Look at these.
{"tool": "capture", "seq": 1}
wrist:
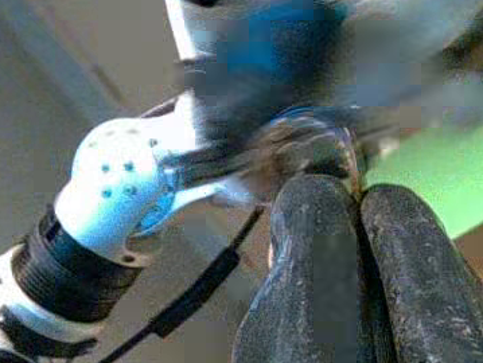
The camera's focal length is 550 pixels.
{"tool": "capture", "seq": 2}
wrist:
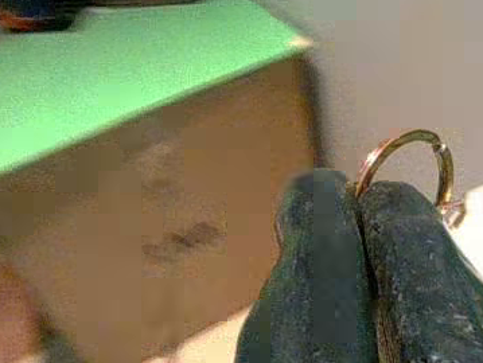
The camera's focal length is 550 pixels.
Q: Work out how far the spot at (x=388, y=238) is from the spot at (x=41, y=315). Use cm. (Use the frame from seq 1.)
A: 24.5 centimetres.
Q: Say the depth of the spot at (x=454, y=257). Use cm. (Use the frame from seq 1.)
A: 6.8 centimetres.
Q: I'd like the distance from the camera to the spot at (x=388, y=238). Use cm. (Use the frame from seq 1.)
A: 7.4 centimetres.
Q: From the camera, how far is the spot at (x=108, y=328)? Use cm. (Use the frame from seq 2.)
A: 93.6 centimetres.
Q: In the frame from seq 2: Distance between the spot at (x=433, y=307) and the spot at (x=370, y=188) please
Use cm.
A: 3.3 centimetres.
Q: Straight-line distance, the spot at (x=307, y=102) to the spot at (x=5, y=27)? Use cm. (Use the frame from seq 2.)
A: 67.6 centimetres.
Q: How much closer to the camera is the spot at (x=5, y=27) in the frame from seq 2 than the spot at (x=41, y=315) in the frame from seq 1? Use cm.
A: 8.3 centimetres.
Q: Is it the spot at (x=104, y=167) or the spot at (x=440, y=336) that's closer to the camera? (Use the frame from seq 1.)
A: The spot at (x=440, y=336).
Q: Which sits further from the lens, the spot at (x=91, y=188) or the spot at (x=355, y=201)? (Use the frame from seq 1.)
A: The spot at (x=91, y=188).
